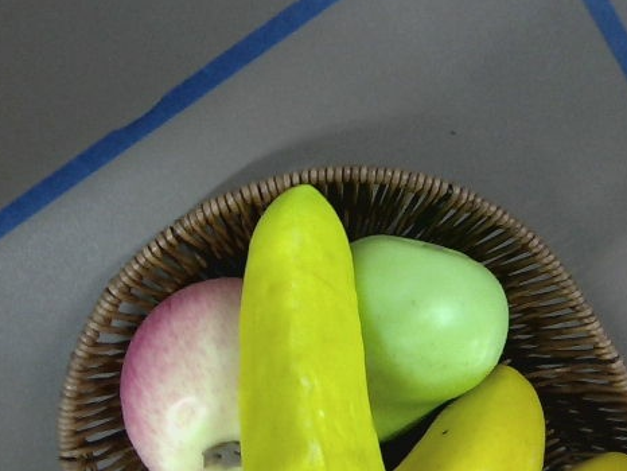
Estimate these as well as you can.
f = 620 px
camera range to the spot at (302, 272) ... 19.6 cm
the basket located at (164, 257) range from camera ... 24.3 cm
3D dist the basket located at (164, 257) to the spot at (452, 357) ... 11.5 cm
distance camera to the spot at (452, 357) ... 22.1 cm
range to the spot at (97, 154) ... 26.5 cm
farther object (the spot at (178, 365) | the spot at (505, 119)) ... the spot at (505, 119)
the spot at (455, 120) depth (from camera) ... 27.8 cm
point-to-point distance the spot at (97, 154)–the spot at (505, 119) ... 18.0 cm
